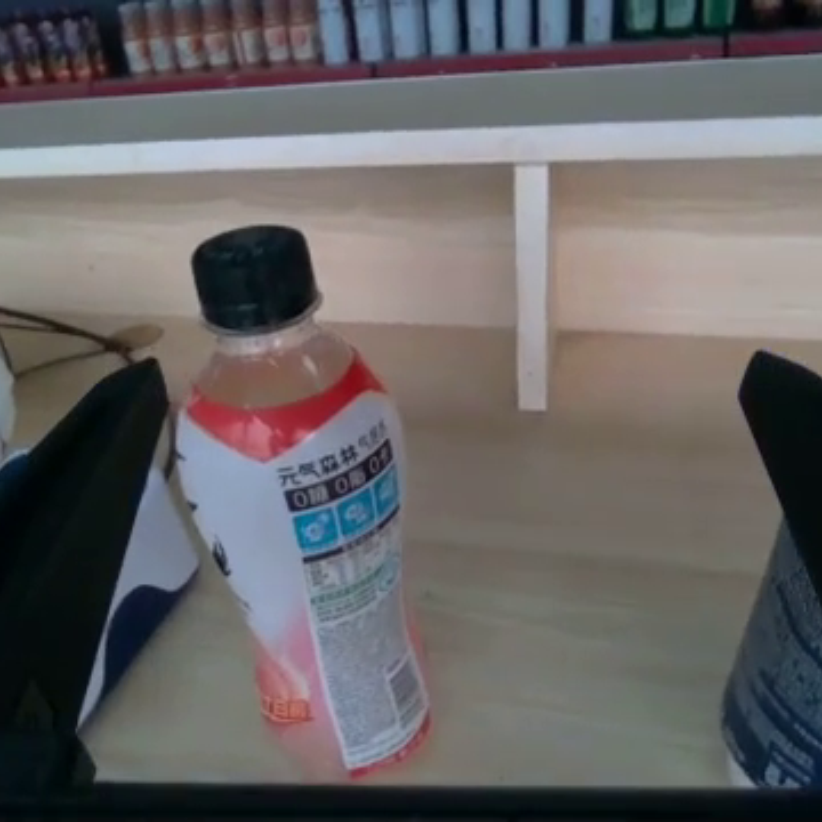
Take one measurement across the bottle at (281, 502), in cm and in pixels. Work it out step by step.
Physical span ≈ 5.5 cm
Endpoints: (194, 512), (400, 490)
Span in pixels = √((400 - 194)² + (512 - 490)²) = 207 px
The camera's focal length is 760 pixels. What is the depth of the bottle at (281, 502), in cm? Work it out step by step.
Distance from the camera = focal length × physical span / span in pixels = 760 × 5.5 / 207 = 20.2 cm
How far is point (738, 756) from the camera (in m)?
0.243
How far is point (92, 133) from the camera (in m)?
0.440
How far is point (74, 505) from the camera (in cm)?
8.4
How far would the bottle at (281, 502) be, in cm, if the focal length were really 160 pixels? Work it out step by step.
Distance from the camera = focal length × physical span / span in pixels = 160 × 5.5 / 207 = 4.3 cm
